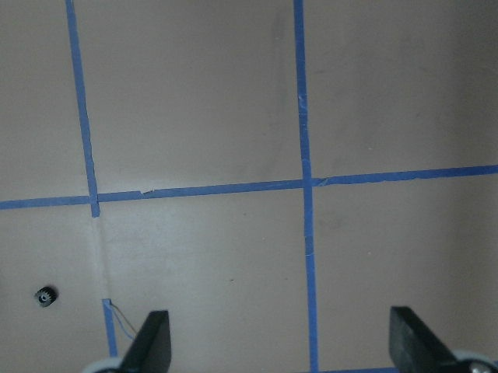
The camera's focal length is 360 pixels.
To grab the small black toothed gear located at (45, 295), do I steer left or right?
left
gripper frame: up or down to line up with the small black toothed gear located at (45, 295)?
down
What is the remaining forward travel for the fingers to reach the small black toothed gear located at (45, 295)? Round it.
26 centimeters
